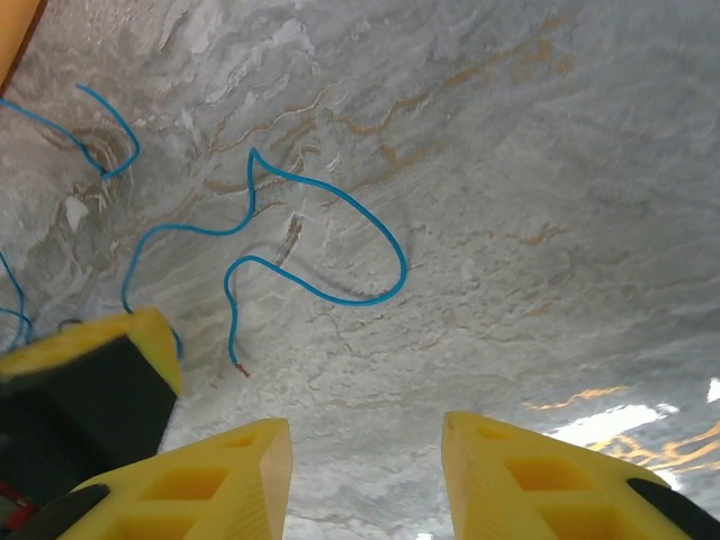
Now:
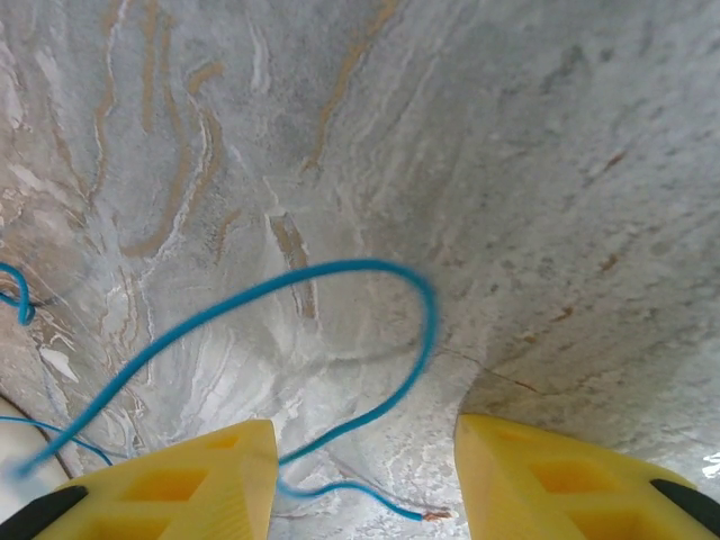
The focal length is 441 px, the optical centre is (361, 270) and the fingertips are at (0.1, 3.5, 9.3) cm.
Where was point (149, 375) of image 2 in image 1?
[143, 253]
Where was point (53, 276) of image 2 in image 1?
[142, 166]
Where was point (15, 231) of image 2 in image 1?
[146, 132]
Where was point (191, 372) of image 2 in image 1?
[177, 265]
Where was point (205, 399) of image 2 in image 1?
[168, 287]
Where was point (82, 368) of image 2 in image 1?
[91, 225]
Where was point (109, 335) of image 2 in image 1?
[142, 216]
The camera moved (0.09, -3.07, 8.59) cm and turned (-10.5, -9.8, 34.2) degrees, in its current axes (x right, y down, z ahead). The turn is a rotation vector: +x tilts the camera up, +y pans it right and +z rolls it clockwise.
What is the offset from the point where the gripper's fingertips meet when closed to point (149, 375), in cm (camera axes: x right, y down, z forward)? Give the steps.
In image 1: (143, 253)
Lens distortion: small
Without the rotation = (143, 253) rotated by (10.5, 9.8, -34.2) degrees = (230, 277)
Shift in y = 277 − 375 = -98 px
Pixels from centre = 277 − 270 = 7 px
Depth = (focal length × move down − pixels from centre × move ahead) / shift = (441 × (-3.07) − 7 × 8.59) / (-98) = (-1353.87 − 60.13) / (-98) = -1414 / (-98) = 14.4 cm
Right of the camera = (x − centre x) × depth / focal length = (149 − 361) × 14.4 / 441 = -6.9 cm
Down from the camera = (y − centre y) × depth / focal length = (375 − 270) × 14.4 / 441 = 3.4 cm
From the fingertips = (right, down, depth) − fingertips = (-6.9, 3.4, 14.4) − (0.1, 3.5, 9.3) = (-7.0, -0.1, 5.1) cm
Is that point where the fingertips would close? no
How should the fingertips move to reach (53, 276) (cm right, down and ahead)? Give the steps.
In image 1: (142, 166)
Lens distortion: small
Without the rotation = (142, 166) rotated by (10.5, 9.8, -34.2) degrees = (179, 210)
Shift in x = 179 − 53 = 126 px
Pixels from centre = 179 − 361 = -182 px
Depth = (focal length × move right − pixels from centre × move ahead) / shift = (441 × 0.09 − (-182) × 8.59) / 126 = (39.69 − (-1563.38)) / 126 = 1603.07 / 126 = 12.7 cm
Right of the camera = (x − centre x) × depth / focal length = (53 − 361) × 12.7 / 441 = -8.9 cm
Down from the camera = (y − centre y) × depth / focal length = (276 − 270) × 12.7 / 441 = 0.2 cm
From the fingertips = (right, down, depth) − fingertips = (-8.9, 0.2, 12.7) − (0.1, 3.5, 9.3) = (-9.0, -3.3, 3.4) cm
Is that point where the fingertips would close? no
